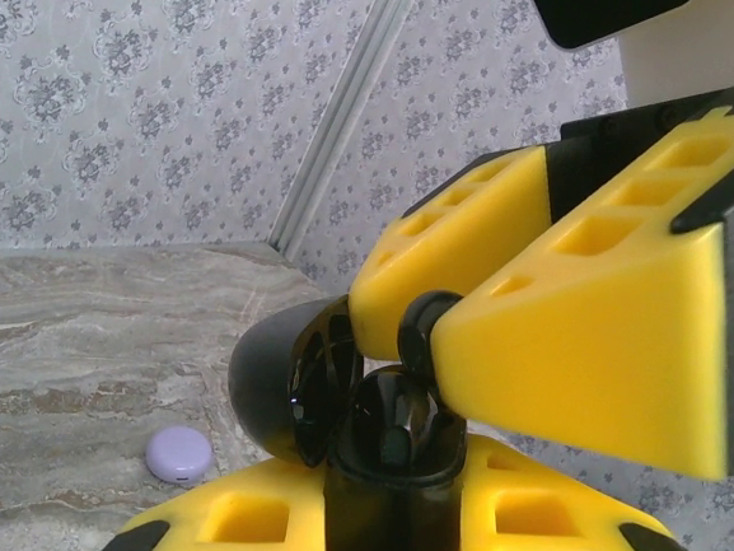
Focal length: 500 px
Question: So how far away from us is the spot at pixel (567, 188) in this picture (cm)?
Answer: 13cm

Question: I need to know: is the spot at pixel (260, 457) nearer the camera than the spot at pixel (552, 113) is?
Answer: yes

Question: Is the spot at pixel (74, 192) located more distant from the camera compared to the spot at pixel (215, 490)?
Answer: yes

Question: Work out whether the spot at pixel (400, 458) or the spot at pixel (157, 50) is the more distant one.
Answer: the spot at pixel (157, 50)

Question: How far is the spot at pixel (567, 188) from the spot at pixel (157, 50) (cm)?
Answer: 58cm

